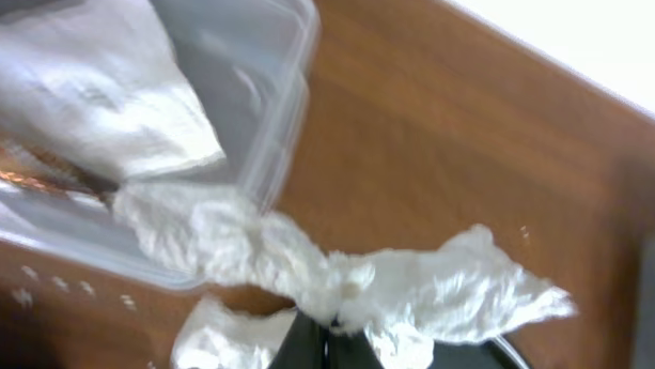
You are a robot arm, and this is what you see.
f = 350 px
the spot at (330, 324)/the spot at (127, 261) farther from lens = the spot at (127, 261)
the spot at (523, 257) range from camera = 342 millimeters
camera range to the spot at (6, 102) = 246 millimeters
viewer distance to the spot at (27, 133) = 239 millimeters
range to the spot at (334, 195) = 306 millimeters
